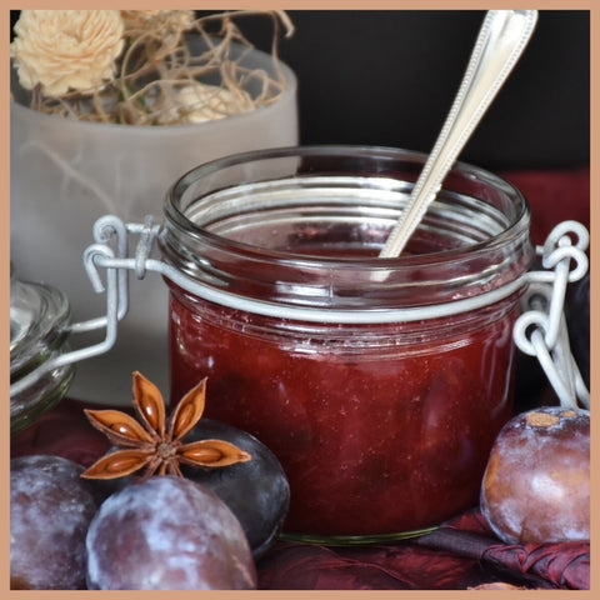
how far away is the star anise pod at (158, 436) from the camera in this shot
Answer: 36.4 cm
Estimate depth: the silver spoon in jar at (466, 110).
Answer: 41.5 cm
what depth is the white ceramic pot at (125, 190) at
Answer: 42.5 cm
please estimate depth for the glass jar at (350, 326)
Answer: 36.7 cm
